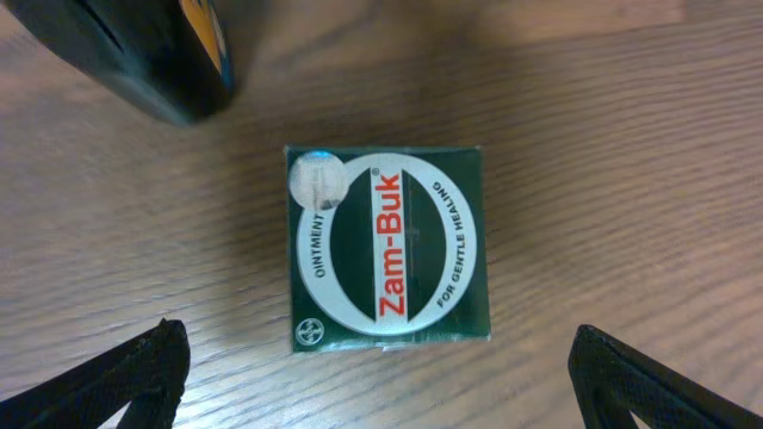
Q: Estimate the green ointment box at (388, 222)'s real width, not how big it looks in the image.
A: Around 59 millimetres
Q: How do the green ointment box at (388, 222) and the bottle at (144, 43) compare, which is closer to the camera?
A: The bottle
